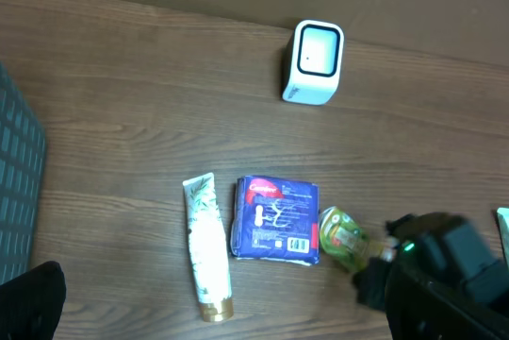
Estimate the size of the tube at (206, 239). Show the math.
Real size ≈ 20.9 cm
Edge pixels: (200, 177), (215, 321)
Apparent size = √((215 - 200)² + (321 - 177)²) = 145 px
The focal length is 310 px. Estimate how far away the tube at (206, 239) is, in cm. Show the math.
Depth = focal length · real size / apparent size = 310 · 20.9 / 145 = 44.7 cm
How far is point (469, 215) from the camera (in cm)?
58.0
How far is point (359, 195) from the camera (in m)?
0.555
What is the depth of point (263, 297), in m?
0.485
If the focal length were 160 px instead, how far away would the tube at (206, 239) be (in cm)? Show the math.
Depth = focal length · real size / apparent size = 160 · 20.9 / 145 = 23.1 cm
